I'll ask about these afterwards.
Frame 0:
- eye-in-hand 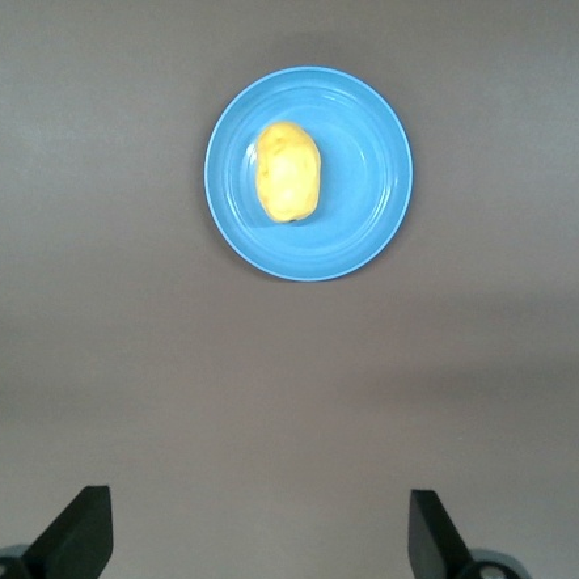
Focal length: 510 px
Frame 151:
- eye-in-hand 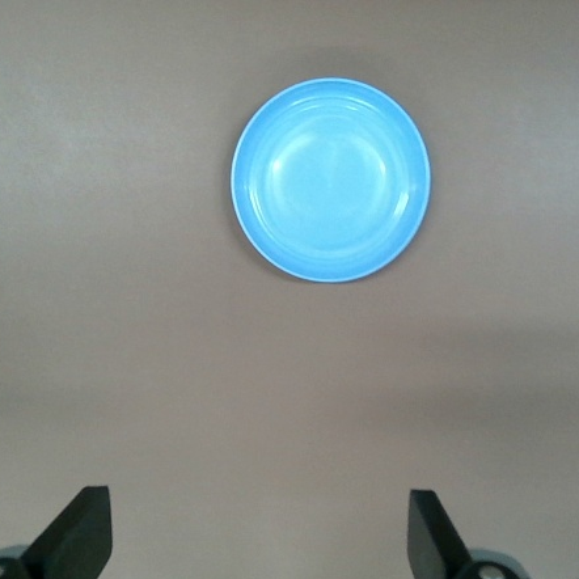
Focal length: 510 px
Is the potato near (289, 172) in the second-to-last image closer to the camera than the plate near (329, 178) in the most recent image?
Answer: Yep.
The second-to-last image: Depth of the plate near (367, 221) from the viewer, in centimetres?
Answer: 51.1 cm.
